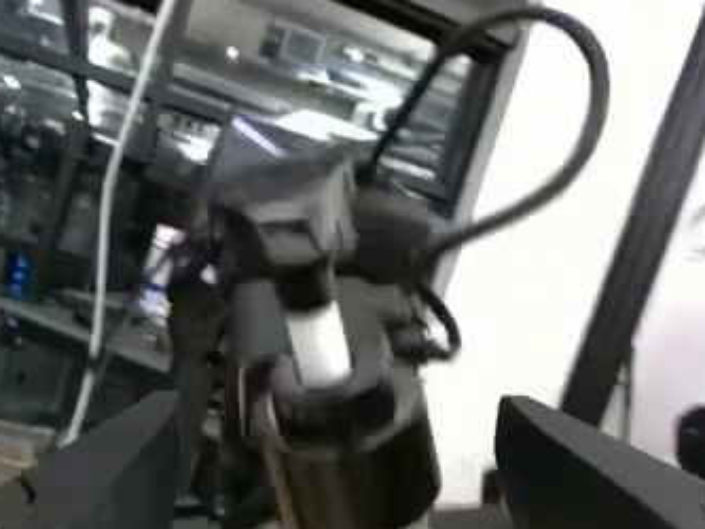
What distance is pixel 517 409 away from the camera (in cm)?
9.6

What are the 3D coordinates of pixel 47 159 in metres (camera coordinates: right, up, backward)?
(-1.444, 0.498, -3.109)

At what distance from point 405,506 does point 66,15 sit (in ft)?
11.26

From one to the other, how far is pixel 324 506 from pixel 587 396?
590mm

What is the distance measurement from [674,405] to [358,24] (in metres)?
2.35

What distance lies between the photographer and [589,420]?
26.16 inches

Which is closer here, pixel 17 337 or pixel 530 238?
pixel 17 337

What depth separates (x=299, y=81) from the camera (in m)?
3.48

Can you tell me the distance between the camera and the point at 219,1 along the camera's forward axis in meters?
3.27

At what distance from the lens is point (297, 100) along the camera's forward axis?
3490 millimetres

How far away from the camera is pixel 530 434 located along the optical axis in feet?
0.29

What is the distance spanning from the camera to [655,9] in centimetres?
307.3

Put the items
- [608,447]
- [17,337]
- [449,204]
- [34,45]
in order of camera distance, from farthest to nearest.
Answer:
[449,204] > [34,45] > [17,337] > [608,447]

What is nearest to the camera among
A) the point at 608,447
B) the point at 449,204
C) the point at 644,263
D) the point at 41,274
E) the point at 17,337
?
the point at 608,447

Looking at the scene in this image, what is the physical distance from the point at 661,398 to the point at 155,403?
140.68 inches

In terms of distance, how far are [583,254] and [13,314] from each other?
244.3 cm

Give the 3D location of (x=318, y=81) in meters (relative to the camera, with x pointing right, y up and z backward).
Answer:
(-0.185, 0.924, -3.524)

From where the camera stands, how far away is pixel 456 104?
143.25 inches

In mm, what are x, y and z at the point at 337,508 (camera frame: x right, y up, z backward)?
(-3, -45, -125)

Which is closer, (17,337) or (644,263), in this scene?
(644,263)

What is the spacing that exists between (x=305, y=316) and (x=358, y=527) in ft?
0.14

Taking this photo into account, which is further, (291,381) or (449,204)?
(449,204)

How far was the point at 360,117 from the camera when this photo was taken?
3.61 m
